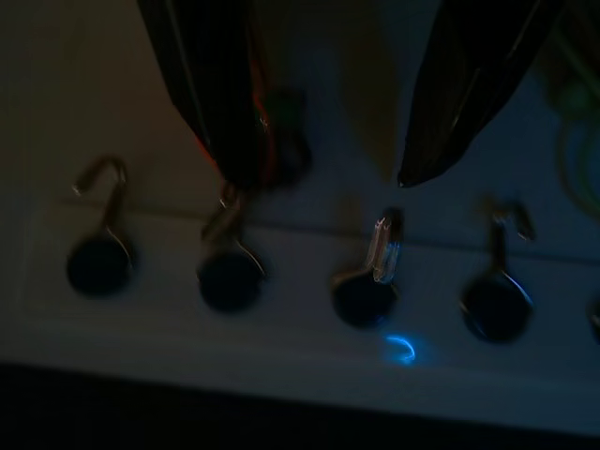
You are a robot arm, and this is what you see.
The spot at pixel (419,128) closer than 5 cm to the lens?
A: Yes
B: No
=> B
Tell me if the spot at pixel (165,63) is farther away than the spot at pixel (429,172).
A: Yes
B: No
=> B
What's the distance between the spot at pixel (419,128) and the spot at pixel (545,162)?
A: 3 cm
B: 5 cm
=> B
please estimate depth for the spot at pixel (554,139)
A: 11 cm
B: 4 cm
C: 2 cm
D: 7 cm
=> A
Say whether the spot at pixel (545,162) is located less than 21 cm from the camera that shot this.
A: No
B: Yes
=> B
